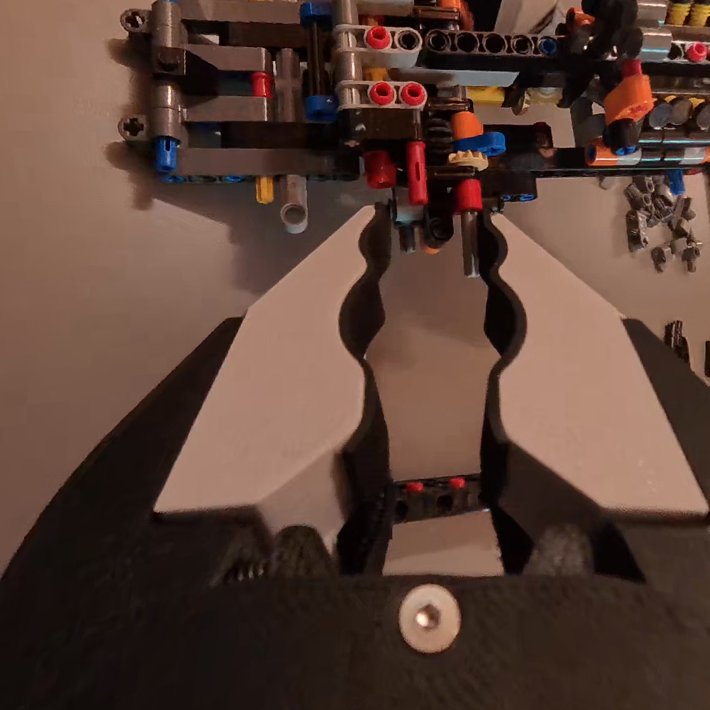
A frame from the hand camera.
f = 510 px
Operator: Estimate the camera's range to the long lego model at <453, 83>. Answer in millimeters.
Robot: 132 millimeters
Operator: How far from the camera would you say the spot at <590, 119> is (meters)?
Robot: 0.138 meters
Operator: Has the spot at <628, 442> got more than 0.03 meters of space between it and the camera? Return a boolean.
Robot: true
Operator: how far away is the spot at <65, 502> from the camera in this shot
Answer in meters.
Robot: 0.074 meters
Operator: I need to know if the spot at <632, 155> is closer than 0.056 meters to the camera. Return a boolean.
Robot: false
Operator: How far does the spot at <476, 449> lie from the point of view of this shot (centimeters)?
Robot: 19.8 centimeters
